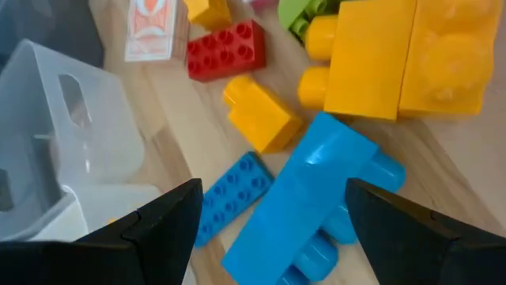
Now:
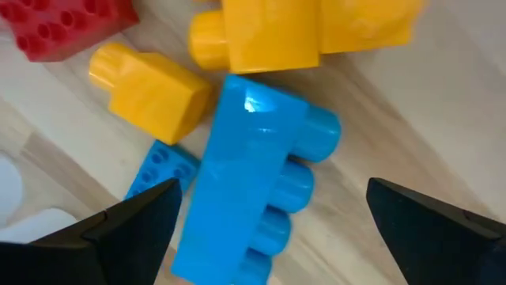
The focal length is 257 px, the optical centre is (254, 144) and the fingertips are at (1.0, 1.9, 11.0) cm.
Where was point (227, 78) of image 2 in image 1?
[317, 116]
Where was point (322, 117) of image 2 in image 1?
[386, 161]
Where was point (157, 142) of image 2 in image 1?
[248, 153]
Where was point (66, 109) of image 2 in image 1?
[193, 115]
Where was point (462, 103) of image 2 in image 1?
out of view
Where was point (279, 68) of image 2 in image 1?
[361, 113]
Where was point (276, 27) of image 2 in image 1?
[367, 84]
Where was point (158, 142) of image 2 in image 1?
[248, 154]
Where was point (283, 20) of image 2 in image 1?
[374, 80]
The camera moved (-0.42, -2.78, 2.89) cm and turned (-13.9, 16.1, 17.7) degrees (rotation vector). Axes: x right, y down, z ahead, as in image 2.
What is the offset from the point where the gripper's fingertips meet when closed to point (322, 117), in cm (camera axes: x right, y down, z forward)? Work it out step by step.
Same point in image 1: (386, 161)
Lens distortion: small
Without the rotation = (386, 161) rotated by (13.9, -16.1, -17.7) degrees = (297, 72)
Parallax in y = 72 - 117 = -45 px
Pixels from centre = 72 - 144 = -72 px
Depth = (focal length * move down - pixels from centre * move ahead) / parallax = (257 * (-2.78) - (-72) * 2.89) / (-45) = (-714.46 - (-208.08)) / (-45) = -506.38 / (-45) = 11.3 cm
Right of the camera = (x - centre x) * depth / focal length = (322 - 254) * 11.3 / 257 = 3.0 cm
Down from the camera = (y - centre y) * depth / focal length = (117 - 144) * 11.3 / 257 = -1.2 cm
Offset = (right, down, depth) - fingertips = (3.0, -1.2, 11.3) - (1.0, 1.9, 11.0) = (2.0, -3.1, 0.3) cm
Between the fingers? no
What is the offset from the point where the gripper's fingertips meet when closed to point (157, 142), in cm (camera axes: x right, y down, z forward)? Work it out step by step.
Same point in image 1: (248, 153)
Lens distortion: small
Without the rotation = (248, 153) rotated by (13.9, -16.1, -17.7) degrees = (166, 103)
Parallax in y = 103 - 142 = -39 px
Pixels from centre = 103 - 144 = -41 px
Depth = (focal length * move down - pixels from centre * move ahead) / parallax = (257 * (-2.78) - (-41) * 2.89) / (-39) = (-714.46 - (-118.49)) / (-39) = -595.97 / (-39) = 15.3 cm
Right of the camera = (x - centre x) * depth / focal length = (157 - 254) * 15.3 / 257 = -5.8 cm
Down from the camera = (y - centre y) * depth / focal length = (142 - 144) * 15.3 / 257 = -0.1 cm
Offset = (right, down, depth) - fingertips = (-5.8, -0.1, 15.3) - (1.0, 1.9, 11.0) = (-6.8, -2.0, 4.3) cm
Between the fingers? no
